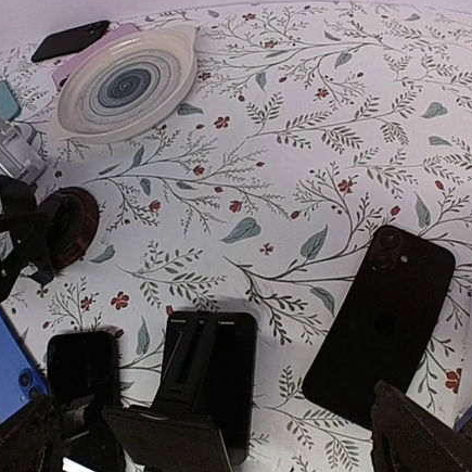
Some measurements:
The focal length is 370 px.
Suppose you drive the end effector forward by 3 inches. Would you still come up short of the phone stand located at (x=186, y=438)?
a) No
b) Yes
a

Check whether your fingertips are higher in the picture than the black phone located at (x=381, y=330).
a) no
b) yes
a

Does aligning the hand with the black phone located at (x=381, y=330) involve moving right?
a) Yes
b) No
a

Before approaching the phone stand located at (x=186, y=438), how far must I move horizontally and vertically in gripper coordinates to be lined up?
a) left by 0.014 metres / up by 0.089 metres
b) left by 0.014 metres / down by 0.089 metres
b

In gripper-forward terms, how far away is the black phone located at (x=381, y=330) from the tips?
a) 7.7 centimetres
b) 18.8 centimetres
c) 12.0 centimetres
c

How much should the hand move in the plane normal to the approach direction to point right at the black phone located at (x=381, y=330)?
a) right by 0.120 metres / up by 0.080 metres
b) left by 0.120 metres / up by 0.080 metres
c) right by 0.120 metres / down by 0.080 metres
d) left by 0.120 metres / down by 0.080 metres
c

